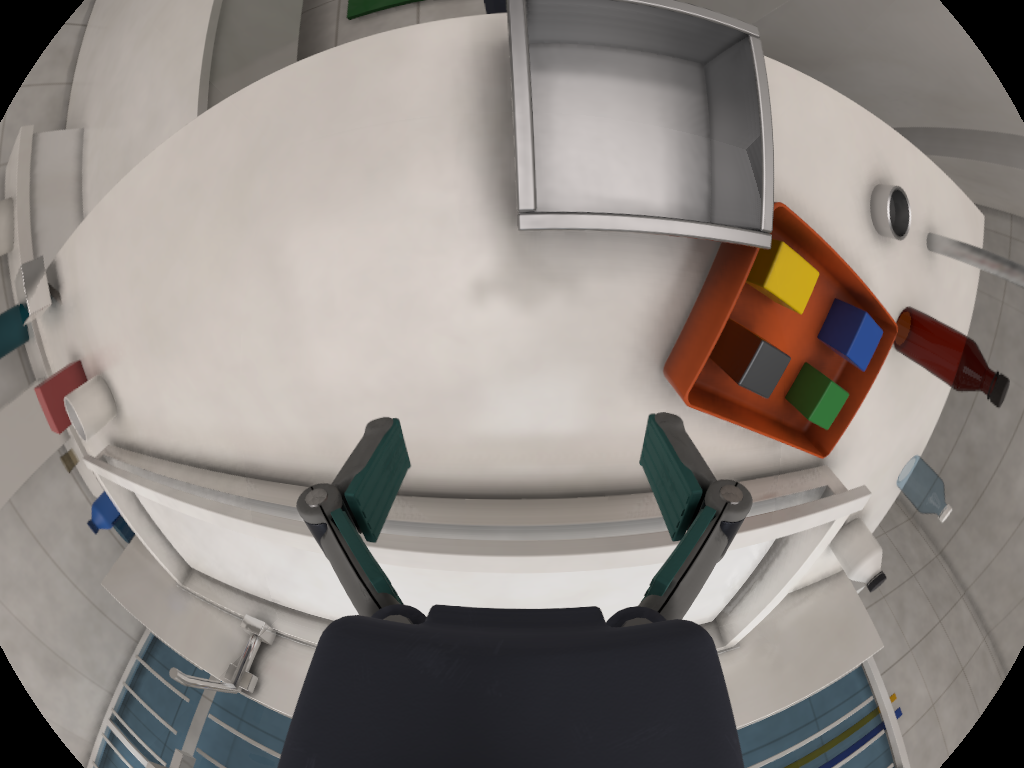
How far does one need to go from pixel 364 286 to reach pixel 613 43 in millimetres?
257

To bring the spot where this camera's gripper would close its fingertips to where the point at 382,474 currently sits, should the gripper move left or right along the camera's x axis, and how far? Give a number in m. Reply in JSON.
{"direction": "left", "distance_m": 0.050}

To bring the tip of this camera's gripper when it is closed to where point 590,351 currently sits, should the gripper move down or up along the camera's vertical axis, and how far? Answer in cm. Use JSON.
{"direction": "up", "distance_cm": 4.8}

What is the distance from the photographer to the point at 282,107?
0.559 ft

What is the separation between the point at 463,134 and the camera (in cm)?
19.1

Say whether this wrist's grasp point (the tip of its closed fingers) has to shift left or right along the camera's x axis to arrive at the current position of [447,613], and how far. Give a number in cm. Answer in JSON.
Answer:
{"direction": "left", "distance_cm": 1.6}

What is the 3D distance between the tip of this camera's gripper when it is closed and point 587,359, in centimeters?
14.8

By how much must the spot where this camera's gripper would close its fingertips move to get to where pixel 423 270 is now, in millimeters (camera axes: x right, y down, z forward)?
(-69, -105, 103)

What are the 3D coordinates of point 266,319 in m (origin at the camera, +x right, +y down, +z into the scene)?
(-0.223, -0.058, 0.256)

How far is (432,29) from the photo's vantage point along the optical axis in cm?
14.9

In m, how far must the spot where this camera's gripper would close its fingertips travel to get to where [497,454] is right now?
0.182

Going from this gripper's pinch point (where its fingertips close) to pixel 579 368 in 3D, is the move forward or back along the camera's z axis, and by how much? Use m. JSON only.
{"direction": "forward", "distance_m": 0.135}

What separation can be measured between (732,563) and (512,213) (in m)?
0.496

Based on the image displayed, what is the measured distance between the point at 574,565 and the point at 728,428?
19.6cm

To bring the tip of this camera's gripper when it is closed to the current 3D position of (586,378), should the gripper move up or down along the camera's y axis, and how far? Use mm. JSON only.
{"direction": "up", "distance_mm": 27}

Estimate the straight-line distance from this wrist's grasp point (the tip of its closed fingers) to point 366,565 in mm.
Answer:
78

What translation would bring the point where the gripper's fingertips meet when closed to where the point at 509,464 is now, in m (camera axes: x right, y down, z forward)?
(-0.007, 0.052, 0.182)

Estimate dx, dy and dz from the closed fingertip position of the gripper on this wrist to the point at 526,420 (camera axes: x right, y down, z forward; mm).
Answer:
(8, 8, 158)

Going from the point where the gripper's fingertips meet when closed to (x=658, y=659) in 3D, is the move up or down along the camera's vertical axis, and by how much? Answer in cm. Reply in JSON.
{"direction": "down", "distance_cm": 1.9}

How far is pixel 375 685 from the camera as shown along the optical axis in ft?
0.116
